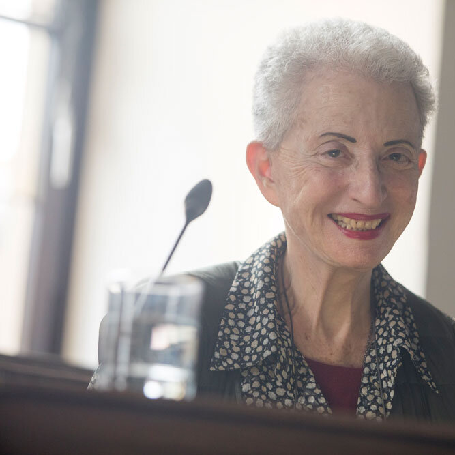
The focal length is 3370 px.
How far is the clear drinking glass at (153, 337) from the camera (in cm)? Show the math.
Edge pixels: (156, 277), (156, 399)
Actual span across the view: about 10.7 cm
Span in the image = 399 - 277 = 122 px
Depth = focal length * actual span / span in the image = 3370 * 10.7 / 122 = 295.6 cm
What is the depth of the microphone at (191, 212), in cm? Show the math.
Edge pixels: (212, 193), (159, 273)
Actual span across the view: about 8.4 cm
Span in the image = sqrt((212 - 159)^2 + (273 - 193)^2) = 96 px
Depth = focal length * actual span / span in the image = 3370 * 8.4 / 96 = 294.9 cm
